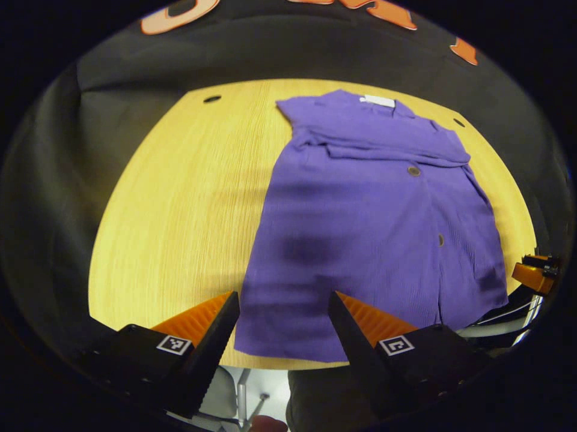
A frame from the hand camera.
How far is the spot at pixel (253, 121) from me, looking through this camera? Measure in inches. 14.2 inches
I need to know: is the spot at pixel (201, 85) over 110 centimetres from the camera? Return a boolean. False
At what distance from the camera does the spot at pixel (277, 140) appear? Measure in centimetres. 32.2 centimetres
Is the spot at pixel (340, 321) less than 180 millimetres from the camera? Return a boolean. True
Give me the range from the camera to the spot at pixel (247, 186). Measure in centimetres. 27.3 centimetres
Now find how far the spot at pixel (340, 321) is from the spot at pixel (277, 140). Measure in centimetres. 32.3 centimetres
